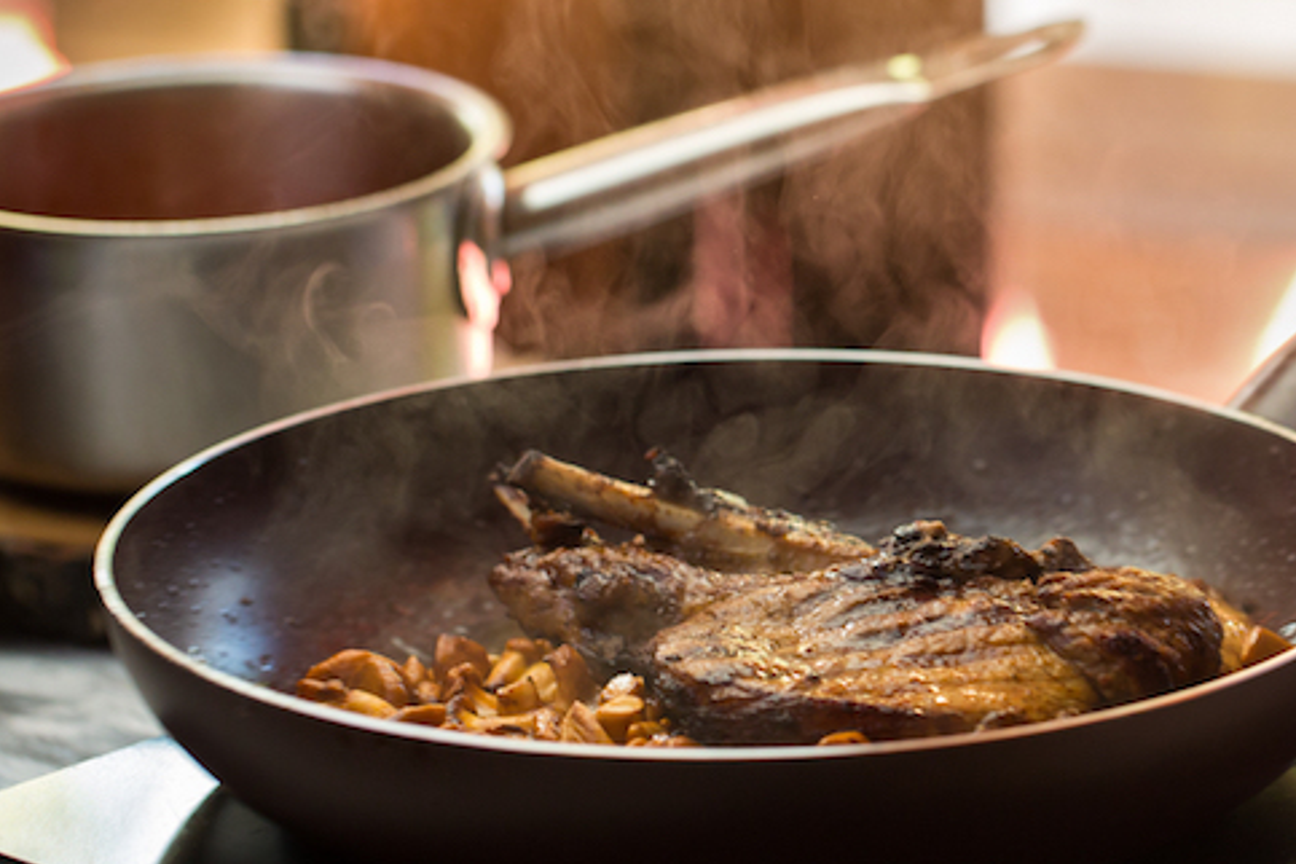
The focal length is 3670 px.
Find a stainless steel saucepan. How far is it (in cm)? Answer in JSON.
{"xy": [288, 237], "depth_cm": 89.0}
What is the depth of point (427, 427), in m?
0.829
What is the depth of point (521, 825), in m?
0.642
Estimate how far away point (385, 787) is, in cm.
64.6
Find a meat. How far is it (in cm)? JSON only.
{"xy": [859, 626], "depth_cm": 72.5}
